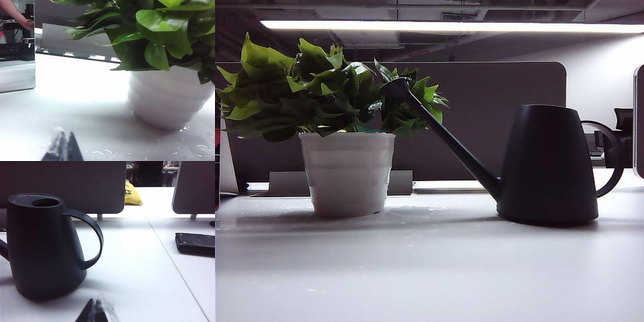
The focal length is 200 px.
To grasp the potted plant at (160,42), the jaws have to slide right.
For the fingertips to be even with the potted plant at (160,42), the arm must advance 0.13 metres.
